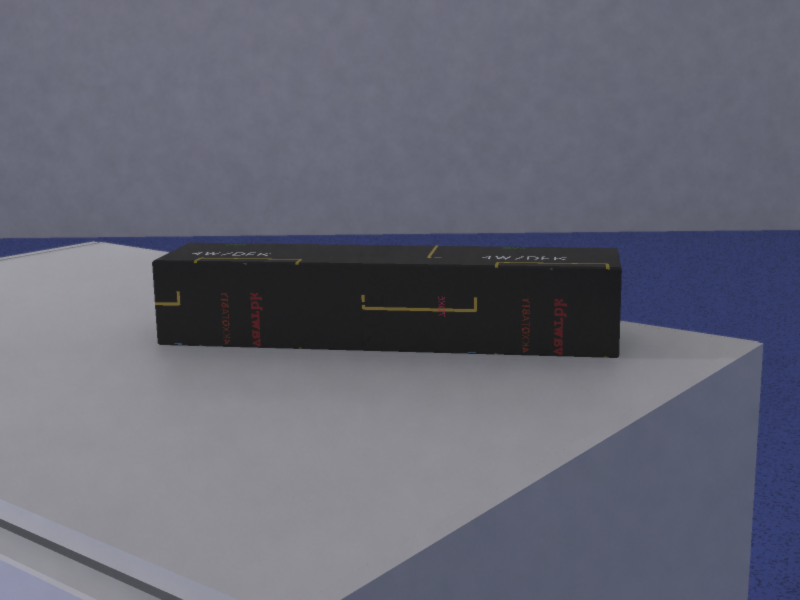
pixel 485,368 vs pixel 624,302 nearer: pixel 485,368
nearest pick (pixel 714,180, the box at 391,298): the box at 391,298
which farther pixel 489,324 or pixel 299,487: pixel 489,324
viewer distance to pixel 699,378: 42.4 cm
